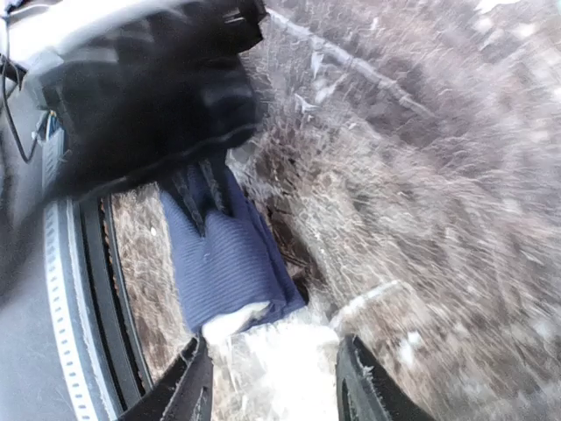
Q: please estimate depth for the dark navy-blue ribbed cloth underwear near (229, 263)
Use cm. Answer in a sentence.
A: The distance from the camera to the dark navy-blue ribbed cloth underwear near (229, 263) is 13.0 centimetres.
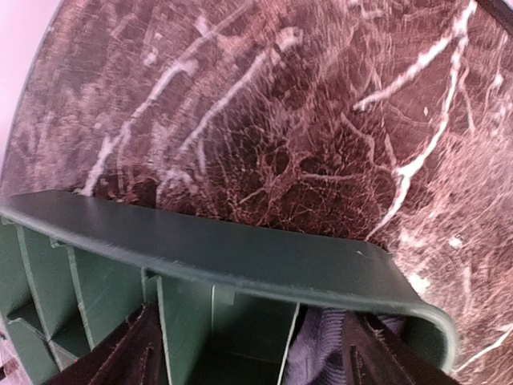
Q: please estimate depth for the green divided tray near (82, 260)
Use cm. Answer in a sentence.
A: The distance from the camera to the green divided tray near (82, 260) is 13.2 centimetres.
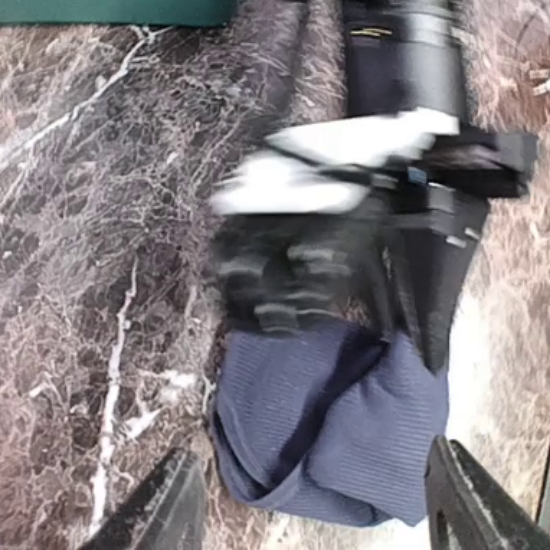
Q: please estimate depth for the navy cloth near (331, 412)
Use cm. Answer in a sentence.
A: The distance from the camera to the navy cloth near (331, 412) is 19.3 centimetres.
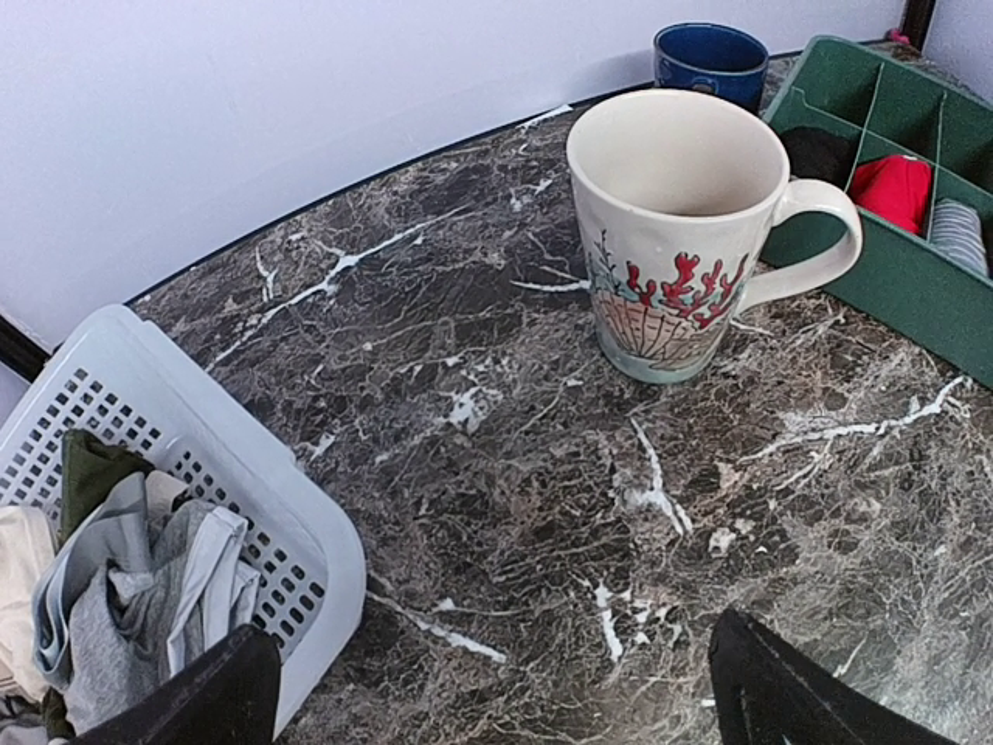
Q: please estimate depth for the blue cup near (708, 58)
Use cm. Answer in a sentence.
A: The distance from the camera to the blue cup near (708, 58) is 35.7 centimetres.
